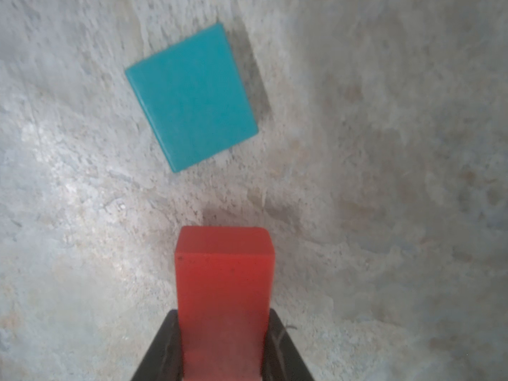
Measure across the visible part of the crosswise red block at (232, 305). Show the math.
Actual size: about 3.0 cm
Edges: (178, 305), (269, 305)
Apparent size = 269 - 178 = 91 px
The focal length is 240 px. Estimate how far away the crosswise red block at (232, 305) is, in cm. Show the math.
Distance from the camera = focal length * actual size / apparent size = 240 * 3.0 / 91 = 7.9 cm
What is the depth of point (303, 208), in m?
0.101
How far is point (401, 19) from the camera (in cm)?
8.5
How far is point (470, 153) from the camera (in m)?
0.102
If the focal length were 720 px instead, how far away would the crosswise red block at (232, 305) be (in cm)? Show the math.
Distance from the camera = focal length * actual size / apparent size = 720 * 3.0 / 91 = 23.7 cm
